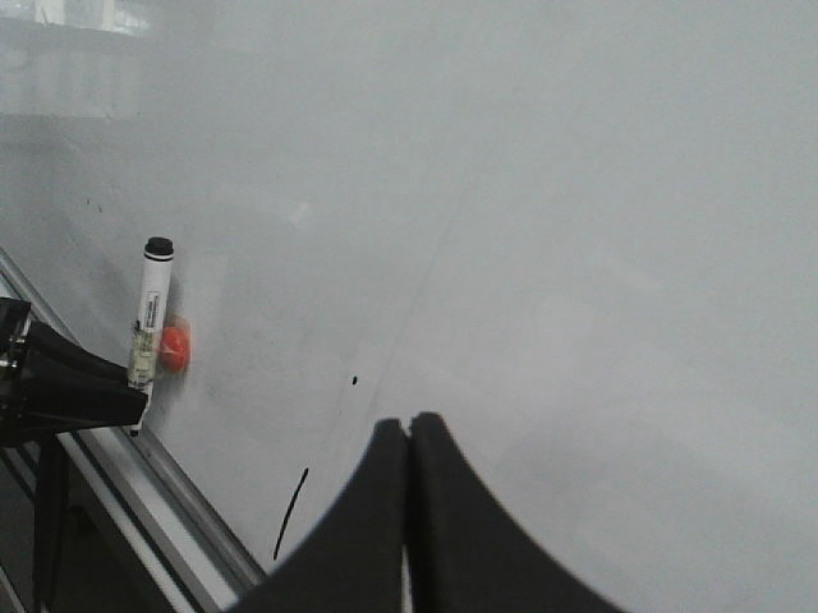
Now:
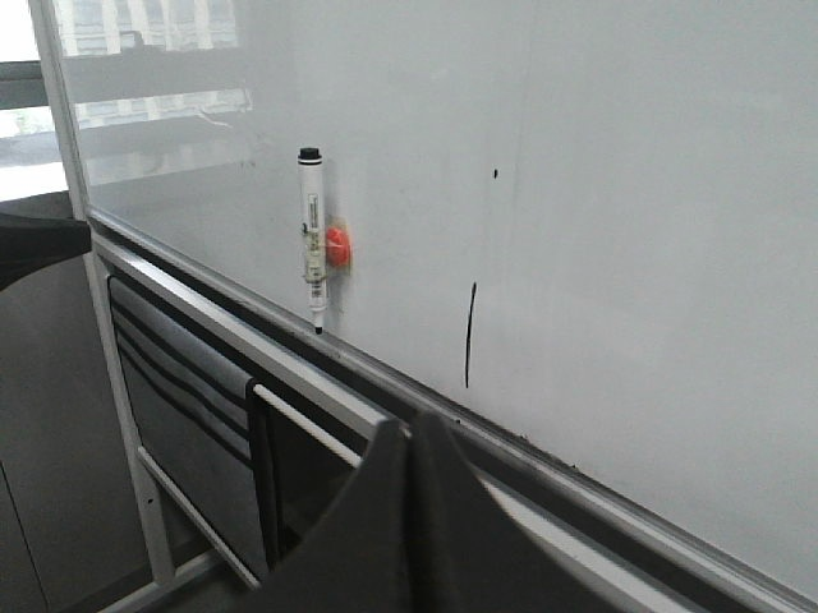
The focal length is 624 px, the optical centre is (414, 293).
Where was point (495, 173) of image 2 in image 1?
[354, 379]
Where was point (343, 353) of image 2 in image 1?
[155, 454]
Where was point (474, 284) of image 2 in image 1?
[307, 469]
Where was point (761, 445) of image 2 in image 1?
out of view
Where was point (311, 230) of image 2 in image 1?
[145, 329]
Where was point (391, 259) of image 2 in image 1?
[228, 394]
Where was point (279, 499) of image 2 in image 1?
[59, 542]
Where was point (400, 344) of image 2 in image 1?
[217, 479]
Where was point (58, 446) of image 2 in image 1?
out of view
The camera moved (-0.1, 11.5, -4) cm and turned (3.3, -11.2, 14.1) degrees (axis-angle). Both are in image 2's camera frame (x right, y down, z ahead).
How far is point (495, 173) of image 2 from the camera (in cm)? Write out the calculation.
Same point in image 1: (354, 379)
Lens distortion: small
With the camera's turn undone = (354, 379) rotated by (-3.3, 11.2, -14.1) degrees = (503, 413)
Parallax in y = 413 - 173 = 240 px
Pixels from centre = 413 - 293 = 120 px
Depth = (focal length * move down - pixels from centre * move ahead) / parallax = (624 * 11.5 - 120 * (-4)) / 240 = (7176 - (-480)) / 240 = 7656 / 240 = 31.9 cm
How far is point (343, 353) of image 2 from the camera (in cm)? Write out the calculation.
Same point in image 1: (155, 454)
Lens distortion: small
With the camera's turn undone = (155, 454) rotated by (-3.3, 11.2, -14.1) degrees = (333, 525)
Parallax in y = 525 - 353 = 172 px
Pixels from centre = 525 - 293 = 232 px
Depth = (focal length * move down - pixels from centre * move ahead) / parallax = (624 * 11.5 - 232 * (-4)) / 172 = (7176 - (-928)) / 172 = 8104 / 172 = 47.1 cm
